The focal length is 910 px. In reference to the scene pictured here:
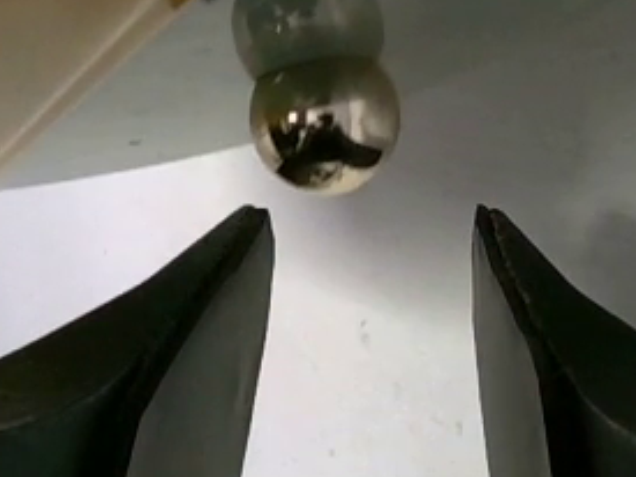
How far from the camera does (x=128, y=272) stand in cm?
40.7

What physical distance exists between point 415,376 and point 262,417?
0.094 m

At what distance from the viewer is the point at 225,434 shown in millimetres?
117

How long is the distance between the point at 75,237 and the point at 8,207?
0.146 meters

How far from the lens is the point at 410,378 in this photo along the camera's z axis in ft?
0.757

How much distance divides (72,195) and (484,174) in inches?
12.33

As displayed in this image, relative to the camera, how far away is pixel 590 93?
16.5 centimetres

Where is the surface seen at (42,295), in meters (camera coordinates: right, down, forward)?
(-0.155, 0.031, 0.539)

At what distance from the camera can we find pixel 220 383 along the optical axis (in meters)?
0.114

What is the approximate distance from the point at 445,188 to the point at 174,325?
0.120 meters

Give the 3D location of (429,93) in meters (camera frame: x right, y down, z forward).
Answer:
(0.026, -0.034, 0.207)

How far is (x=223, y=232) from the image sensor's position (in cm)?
13.5

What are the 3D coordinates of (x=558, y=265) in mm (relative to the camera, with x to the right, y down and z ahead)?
(48, 5, 180)

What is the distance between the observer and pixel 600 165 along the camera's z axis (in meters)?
0.166

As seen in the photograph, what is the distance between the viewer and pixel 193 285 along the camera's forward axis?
110 mm

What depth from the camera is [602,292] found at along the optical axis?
17.1 centimetres

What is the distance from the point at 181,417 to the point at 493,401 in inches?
1.72

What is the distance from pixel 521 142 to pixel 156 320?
0.349ft
